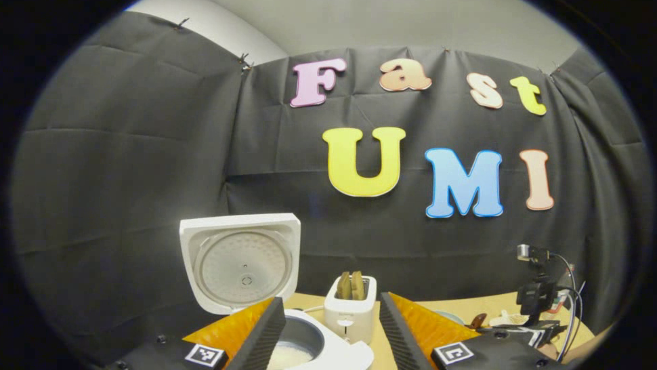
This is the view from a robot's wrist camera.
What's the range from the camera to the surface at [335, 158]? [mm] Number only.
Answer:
945
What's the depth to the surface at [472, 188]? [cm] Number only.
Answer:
76.3
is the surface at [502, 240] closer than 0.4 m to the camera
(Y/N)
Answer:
N
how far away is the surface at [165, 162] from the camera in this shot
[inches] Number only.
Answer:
28.1
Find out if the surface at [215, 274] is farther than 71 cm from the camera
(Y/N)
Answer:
N
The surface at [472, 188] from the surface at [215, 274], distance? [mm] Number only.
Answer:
951
